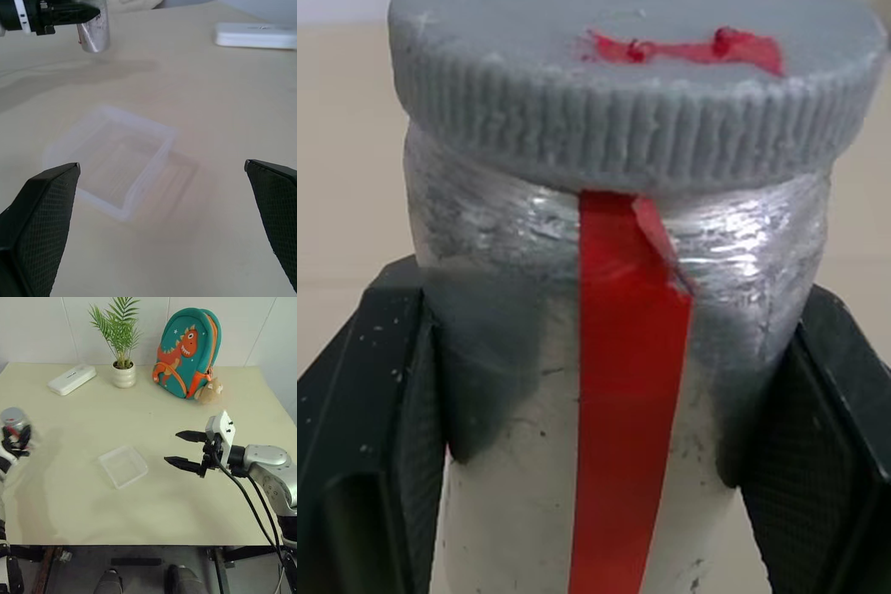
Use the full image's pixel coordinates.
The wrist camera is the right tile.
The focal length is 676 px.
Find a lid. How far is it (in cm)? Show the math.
Position in the image: (638, 56)
Endpoints: (392, 53), (877, 74)
Apparent size = √((877 − 392)² + (74 − 53)²) = 485 px
Actual size ≈ 4.4 cm
Distance = focal length × actual size ÷ apparent size = 676 × 4.4 ÷ 485 = 6.1 cm
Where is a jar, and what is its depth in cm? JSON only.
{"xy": [614, 382], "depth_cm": 6.3}
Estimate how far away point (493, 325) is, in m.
0.065
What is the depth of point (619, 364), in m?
0.062
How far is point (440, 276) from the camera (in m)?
0.068
